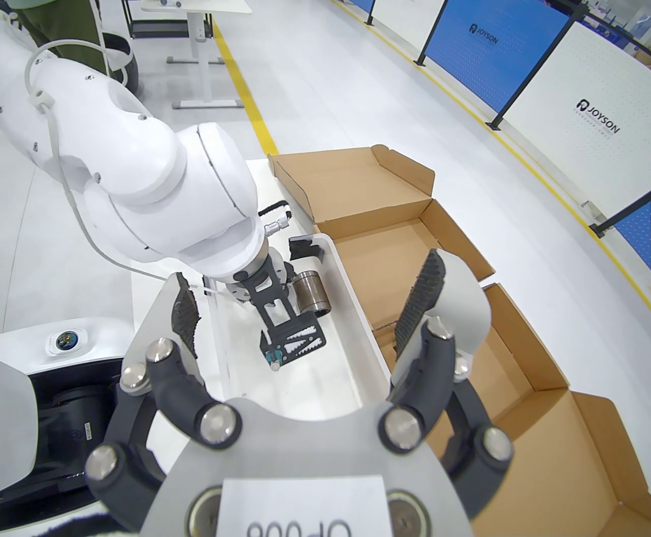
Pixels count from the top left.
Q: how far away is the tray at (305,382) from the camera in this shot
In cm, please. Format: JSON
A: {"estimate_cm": 37.0}
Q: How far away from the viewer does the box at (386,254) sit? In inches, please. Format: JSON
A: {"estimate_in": 20.7}
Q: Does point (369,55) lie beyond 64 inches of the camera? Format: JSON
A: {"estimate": true}
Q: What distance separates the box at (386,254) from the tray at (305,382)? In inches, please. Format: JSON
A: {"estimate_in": 12.0}
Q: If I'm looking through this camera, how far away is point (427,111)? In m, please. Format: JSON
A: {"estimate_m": 2.349}
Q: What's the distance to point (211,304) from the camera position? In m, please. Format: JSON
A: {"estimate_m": 0.406}
